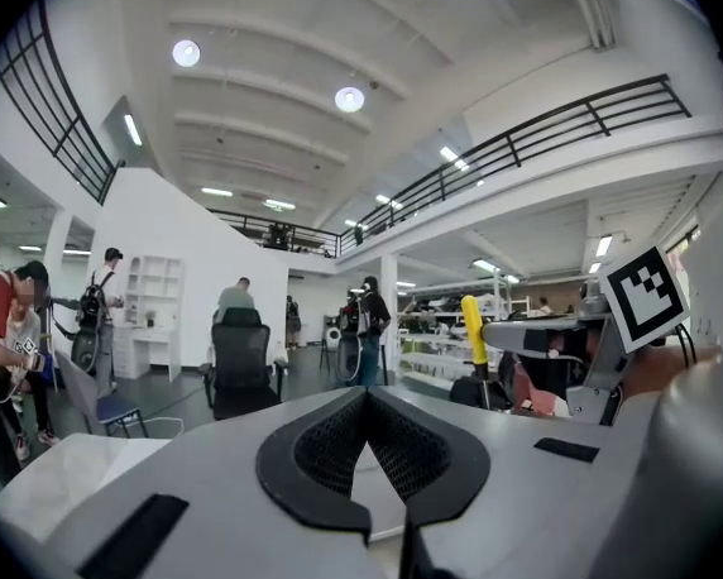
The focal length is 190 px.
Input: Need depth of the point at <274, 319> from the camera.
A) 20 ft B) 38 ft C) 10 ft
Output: C)
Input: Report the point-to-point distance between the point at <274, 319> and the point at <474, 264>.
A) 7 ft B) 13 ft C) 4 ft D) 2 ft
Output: B)
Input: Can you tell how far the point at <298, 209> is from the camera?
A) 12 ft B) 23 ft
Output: B)
